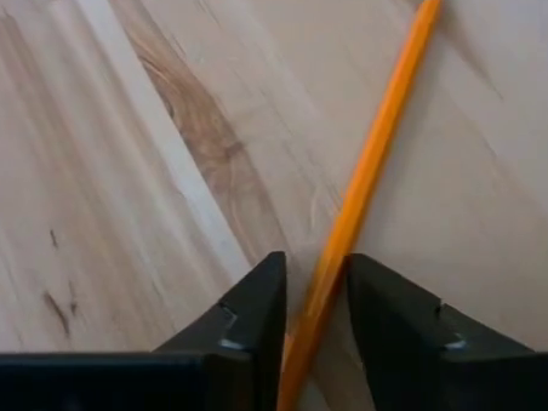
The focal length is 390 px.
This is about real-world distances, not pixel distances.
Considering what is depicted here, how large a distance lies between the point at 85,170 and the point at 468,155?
11.8cm

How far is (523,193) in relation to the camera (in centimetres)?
12.1

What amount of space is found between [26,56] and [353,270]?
12.1 cm

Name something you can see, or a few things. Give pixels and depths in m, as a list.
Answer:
- orange pencil (364, 193): 0.114 m

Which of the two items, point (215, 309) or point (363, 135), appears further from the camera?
point (363, 135)

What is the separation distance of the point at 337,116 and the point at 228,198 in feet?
0.144

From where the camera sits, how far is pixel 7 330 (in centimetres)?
10.2

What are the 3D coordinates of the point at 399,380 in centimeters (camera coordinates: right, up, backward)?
(2.3, -3.3, -7.2)

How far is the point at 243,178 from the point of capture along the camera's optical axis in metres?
0.118

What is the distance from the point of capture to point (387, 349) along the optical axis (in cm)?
7.7

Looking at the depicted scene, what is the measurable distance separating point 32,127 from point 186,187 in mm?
50

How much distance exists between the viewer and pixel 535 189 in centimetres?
12.2

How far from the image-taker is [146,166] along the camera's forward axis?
118 millimetres

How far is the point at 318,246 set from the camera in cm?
11.3

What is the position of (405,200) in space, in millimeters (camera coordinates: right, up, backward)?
(40, 1, -118)

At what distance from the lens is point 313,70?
131 millimetres

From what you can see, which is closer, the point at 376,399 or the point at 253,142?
the point at 376,399

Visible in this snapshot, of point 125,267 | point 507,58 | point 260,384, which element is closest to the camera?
point 260,384
